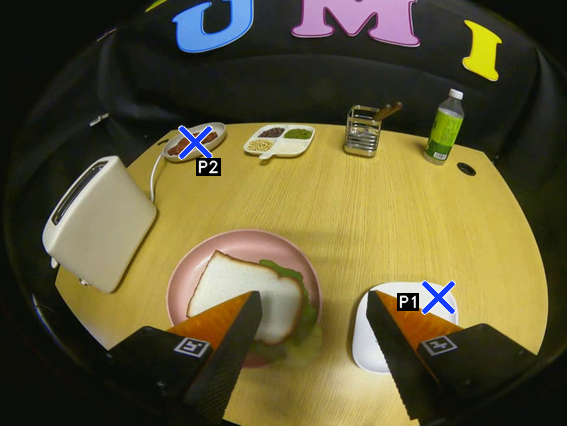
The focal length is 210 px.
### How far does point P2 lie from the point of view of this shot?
0.563 metres.

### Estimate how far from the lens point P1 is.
0.193 metres.

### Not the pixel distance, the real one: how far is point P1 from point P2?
0.689 metres.

